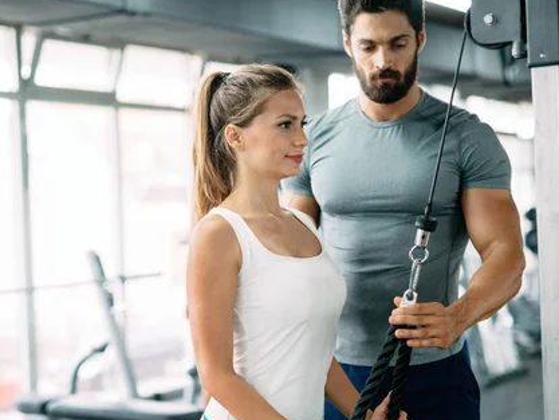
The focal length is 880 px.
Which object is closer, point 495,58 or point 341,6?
point 341,6

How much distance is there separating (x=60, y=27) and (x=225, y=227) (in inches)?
175

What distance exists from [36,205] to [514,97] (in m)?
6.87

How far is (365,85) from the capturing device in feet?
5.25

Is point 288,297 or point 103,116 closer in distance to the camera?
point 288,297

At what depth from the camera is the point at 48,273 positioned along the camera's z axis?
5.86 metres

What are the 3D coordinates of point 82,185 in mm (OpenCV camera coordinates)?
(-1390, -171, 6186)

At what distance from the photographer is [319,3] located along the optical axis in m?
6.53

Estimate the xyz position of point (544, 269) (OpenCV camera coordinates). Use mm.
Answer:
(365, 82, 1239)

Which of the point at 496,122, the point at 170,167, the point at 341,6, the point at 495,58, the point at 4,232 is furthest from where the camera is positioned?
the point at 496,122

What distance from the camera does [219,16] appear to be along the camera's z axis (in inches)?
217

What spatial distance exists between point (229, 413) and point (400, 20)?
72cm

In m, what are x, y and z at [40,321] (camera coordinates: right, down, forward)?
(-1.58, 0.74, 5.76)

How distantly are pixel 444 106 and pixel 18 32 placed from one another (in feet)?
14.7

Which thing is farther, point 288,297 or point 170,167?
point 170,167

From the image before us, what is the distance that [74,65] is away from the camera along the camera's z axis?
607 centimetres

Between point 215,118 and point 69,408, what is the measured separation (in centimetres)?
292

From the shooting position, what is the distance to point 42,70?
5.78 meters

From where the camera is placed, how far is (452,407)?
5.37 ft

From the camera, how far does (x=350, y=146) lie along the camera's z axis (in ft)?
5.49

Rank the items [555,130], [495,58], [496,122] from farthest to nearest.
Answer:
[496,122] > [495,58] > [555,130]

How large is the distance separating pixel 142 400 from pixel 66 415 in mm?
360

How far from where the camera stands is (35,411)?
4113mm
